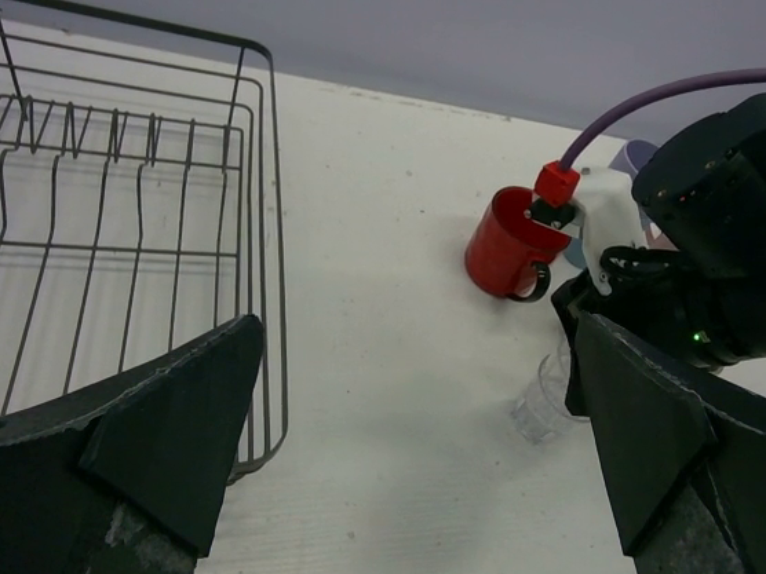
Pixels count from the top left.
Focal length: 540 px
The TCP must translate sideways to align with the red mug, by 2.9 inches right.
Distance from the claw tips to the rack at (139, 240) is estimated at 15.8 inches.
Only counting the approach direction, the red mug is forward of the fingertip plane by 10.7 inches.
